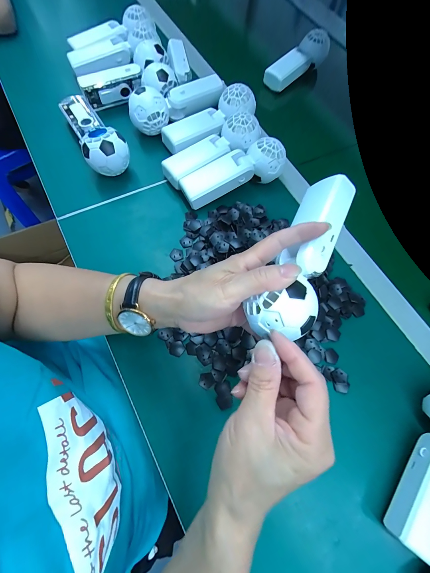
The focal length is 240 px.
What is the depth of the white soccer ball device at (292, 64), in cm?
49.9
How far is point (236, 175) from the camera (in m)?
0.337
